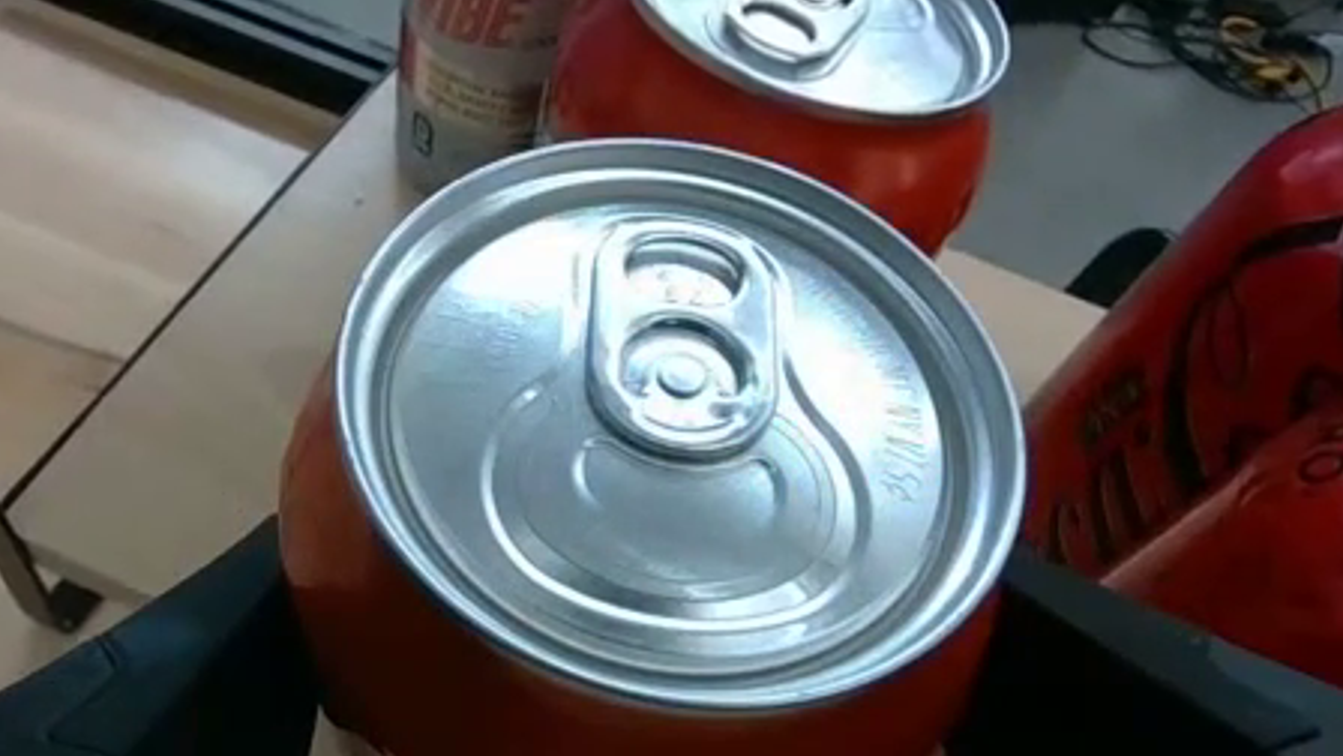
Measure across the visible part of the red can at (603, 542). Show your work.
Actual size ≈ 6.0 cm
Edges: (314, 649), (1012, 393)
Apparent size = √((1012 − 314)² + (649 − 393)²) = 743 px
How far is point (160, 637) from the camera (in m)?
0.07
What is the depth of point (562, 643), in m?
0.07
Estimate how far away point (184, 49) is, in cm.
35.6
